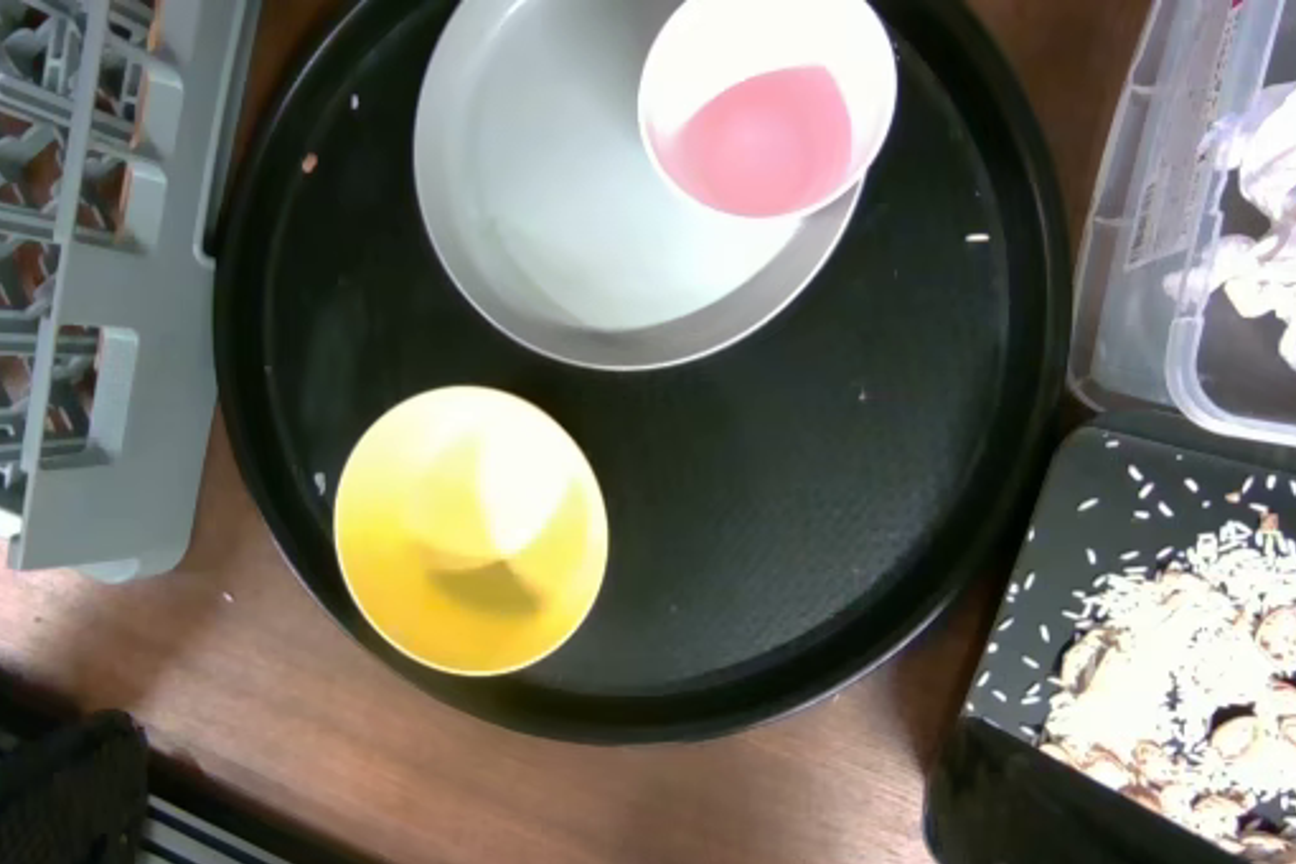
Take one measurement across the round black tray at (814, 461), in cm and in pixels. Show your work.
True size ≈ 36.3 cm
Edge pixels: (219, 371), (1060, 371)
Size in the image = 1060 − 219 = 841 px
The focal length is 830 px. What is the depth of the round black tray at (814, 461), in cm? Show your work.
Depth = focal length × true size ÷ size in the image = 830 × 36.3 ÷ 841 = 35.8 cm
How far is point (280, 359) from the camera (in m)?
0.414
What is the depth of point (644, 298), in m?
0.359
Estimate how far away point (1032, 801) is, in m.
0.076
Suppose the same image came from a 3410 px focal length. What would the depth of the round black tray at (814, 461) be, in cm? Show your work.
Depth = focal length × true size ÷ size in the image = 3410 × 36.3 ÷ 841 = 147.2 cm
